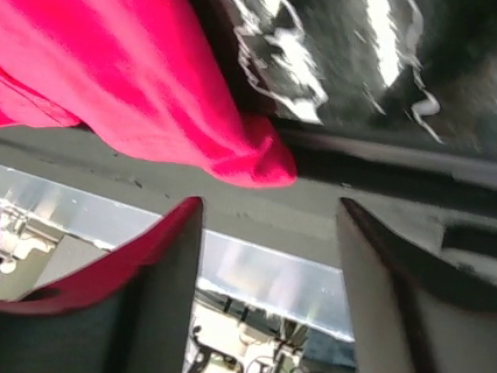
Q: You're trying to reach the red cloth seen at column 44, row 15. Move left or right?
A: left
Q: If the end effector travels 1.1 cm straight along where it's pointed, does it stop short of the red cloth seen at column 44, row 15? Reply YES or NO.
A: YES
